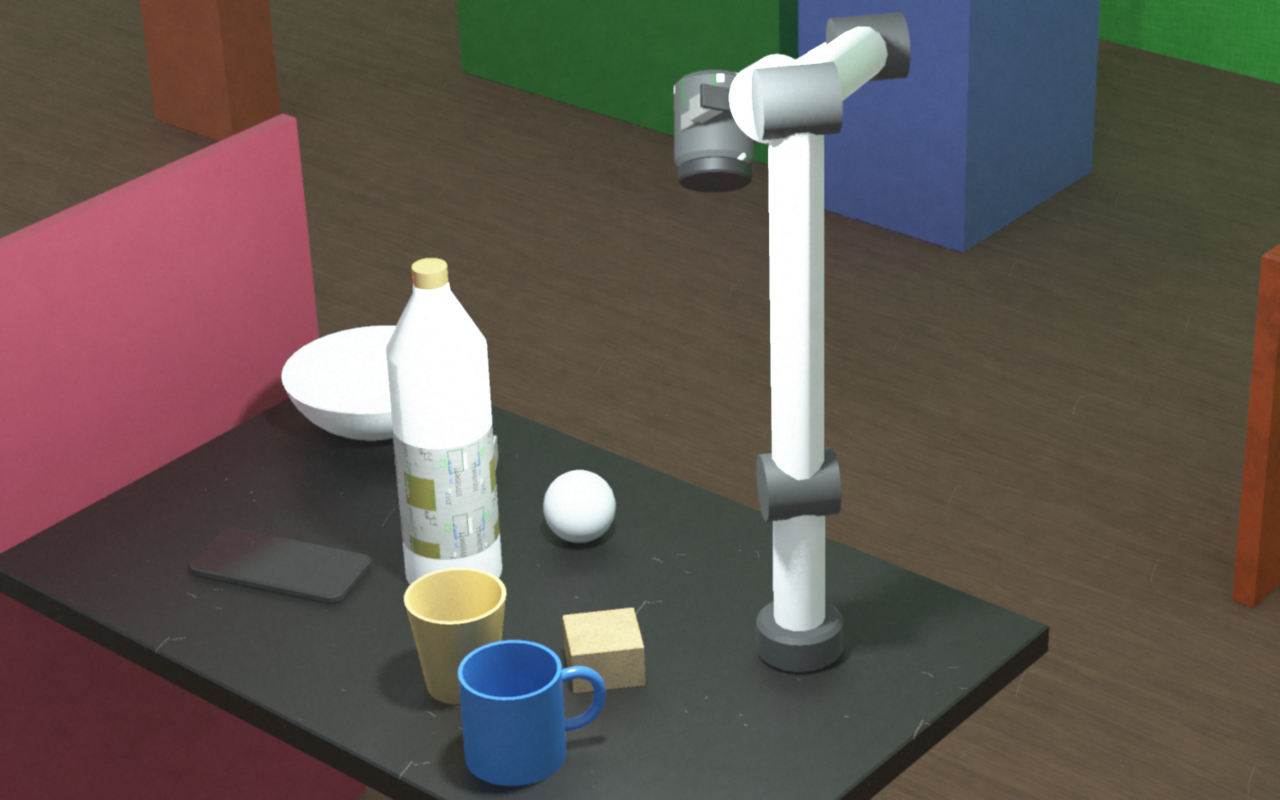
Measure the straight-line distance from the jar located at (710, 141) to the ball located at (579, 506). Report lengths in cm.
My estimate is 36 centimeters.

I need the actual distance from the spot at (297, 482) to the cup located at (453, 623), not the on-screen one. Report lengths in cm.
approx 44 centimeters

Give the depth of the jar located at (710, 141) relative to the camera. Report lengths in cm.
Its depth is about 249 centimeters.

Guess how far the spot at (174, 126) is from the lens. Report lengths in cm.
The spot at (174, 126) sits about 498 centimeters away.

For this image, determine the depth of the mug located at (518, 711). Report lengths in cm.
I'd estimate 216 centimeters.

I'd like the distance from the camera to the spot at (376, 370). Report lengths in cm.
278 centimeters or so.

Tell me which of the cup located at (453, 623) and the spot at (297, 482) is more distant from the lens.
It's the spot at (297, 482).

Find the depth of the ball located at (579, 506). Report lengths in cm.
Depth: 247 centimeters.

